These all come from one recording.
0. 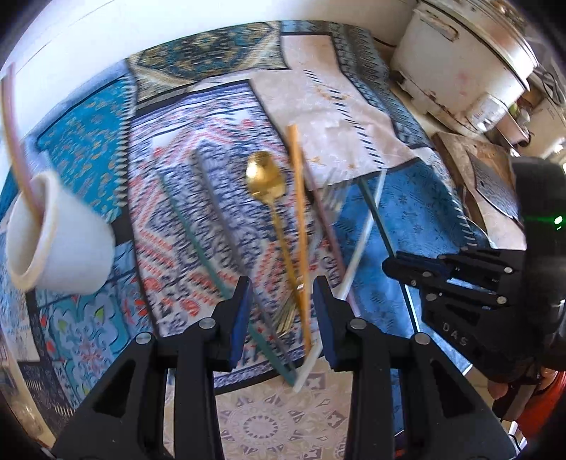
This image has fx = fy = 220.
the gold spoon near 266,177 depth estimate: 18.9 cm
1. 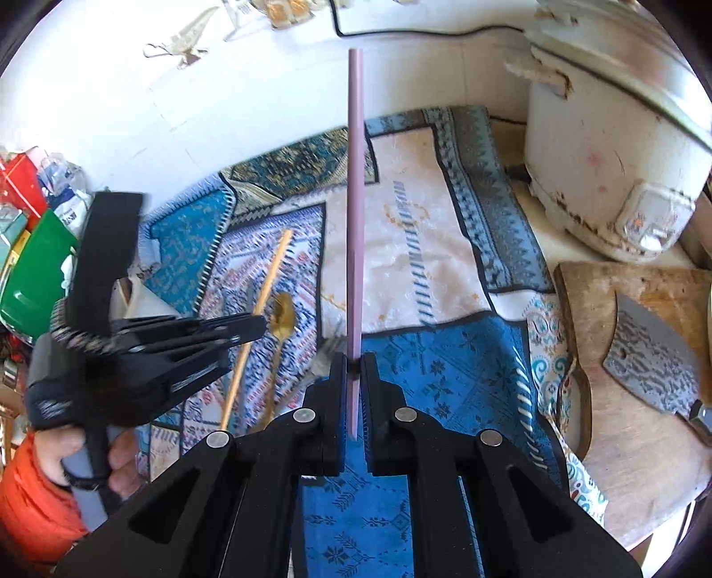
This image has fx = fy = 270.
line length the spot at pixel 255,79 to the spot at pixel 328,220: 23.0 cm
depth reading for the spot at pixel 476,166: 29.4 cm
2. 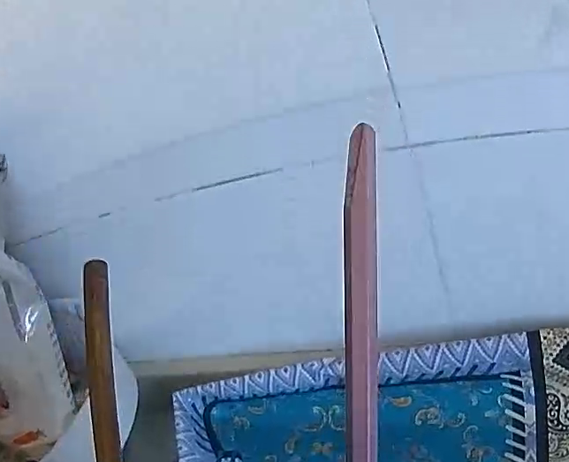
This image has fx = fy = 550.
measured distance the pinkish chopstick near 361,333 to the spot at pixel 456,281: 18.6 cm
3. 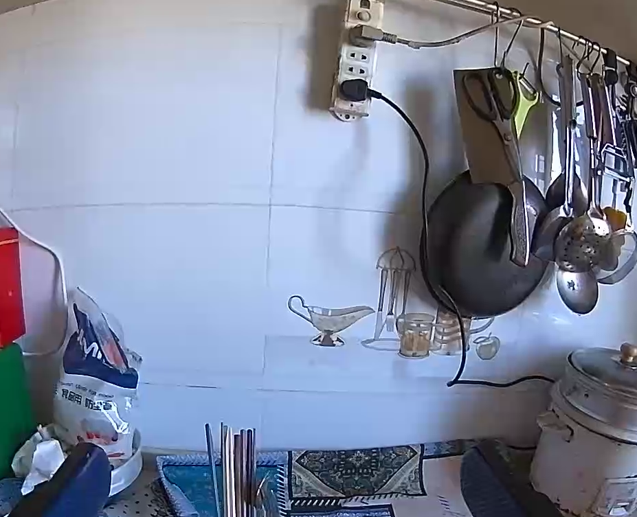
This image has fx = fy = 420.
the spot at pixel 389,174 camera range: 63.4 cm
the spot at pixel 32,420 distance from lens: 55.5 cm
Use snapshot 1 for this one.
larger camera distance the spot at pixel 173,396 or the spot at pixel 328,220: the spot at pixel 328,220
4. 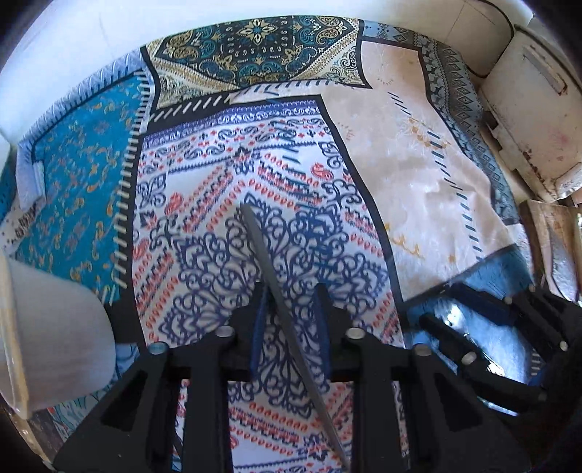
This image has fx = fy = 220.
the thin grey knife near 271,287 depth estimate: 12.7 cm
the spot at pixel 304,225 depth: 14.2 cm
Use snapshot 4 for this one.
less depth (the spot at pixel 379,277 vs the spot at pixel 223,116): the spot at pixel 379,277
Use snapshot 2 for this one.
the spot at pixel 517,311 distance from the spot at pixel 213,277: 18.4 cm
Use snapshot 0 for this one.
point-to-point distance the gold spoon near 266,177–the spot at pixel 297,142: 5.8 cm
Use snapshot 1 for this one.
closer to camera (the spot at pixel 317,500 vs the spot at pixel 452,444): the spot at pixel 452,444
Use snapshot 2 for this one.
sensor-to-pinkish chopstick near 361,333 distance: 11.7 cm
